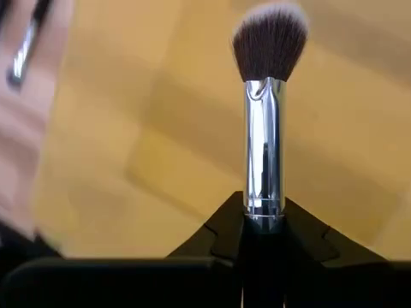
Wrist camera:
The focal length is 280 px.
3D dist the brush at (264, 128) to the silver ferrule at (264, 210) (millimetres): 24
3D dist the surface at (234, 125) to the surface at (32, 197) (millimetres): 191
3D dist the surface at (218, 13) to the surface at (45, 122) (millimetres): 158
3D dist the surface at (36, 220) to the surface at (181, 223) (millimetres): 140
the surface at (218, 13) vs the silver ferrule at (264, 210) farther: surface at (218, 13)
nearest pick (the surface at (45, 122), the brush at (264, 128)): brush at (264, 128)
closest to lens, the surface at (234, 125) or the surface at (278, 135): surface at (278, 135)
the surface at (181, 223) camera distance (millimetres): 205
